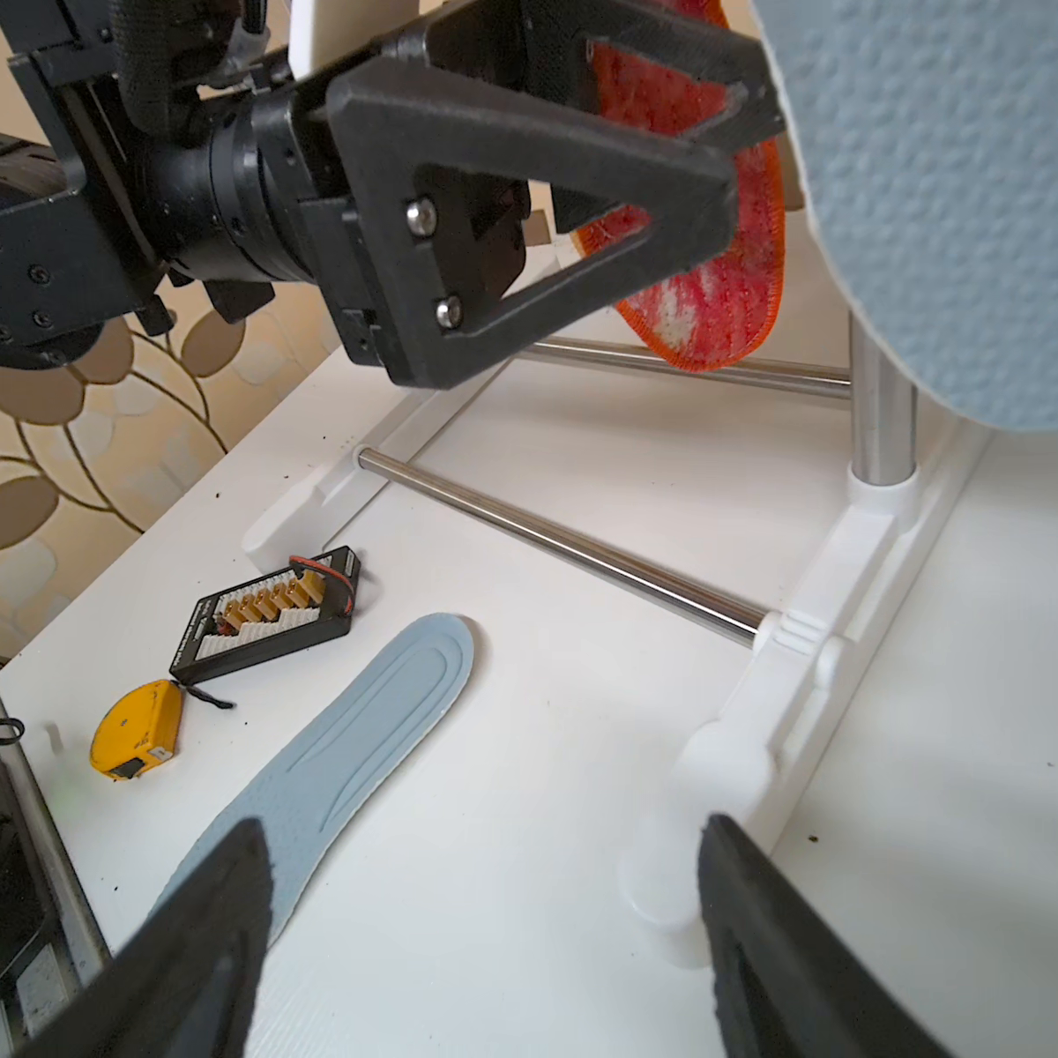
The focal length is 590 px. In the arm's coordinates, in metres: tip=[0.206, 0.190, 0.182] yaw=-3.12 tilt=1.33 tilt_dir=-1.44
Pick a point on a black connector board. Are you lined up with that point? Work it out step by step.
Black connector board: at (249, 622)
Where the gripper would land, going straight down: below the image
Error right in the image ≈ -0.257 m
Error up in the image ≈ 0.241 m
Image right, in the arm's axes = (cos(yaw), sin(yaw)) = (cos(-3.12), sin(-3.12)) = (-1.000, -0.022)
Image up, in the arm's axes = (-sin(yaw), cos(yaw)) = (0.022, -1.000)
Move = error right * image right + error up * image up = -0.257 * (-1.000, -0.022) + 0.241 * (0.022, -1.000) = (0.262, -0.235) m
Target = tip + move = (0.206, 0.190) + (0.262, -0.235) = (0.468, -0.045) m
Distance to move = sqrt(0.262^2 + (-0.235)^2) = 0.352 m
Lined up (within 0.02 m)? 0.352 >= 0.02, so no
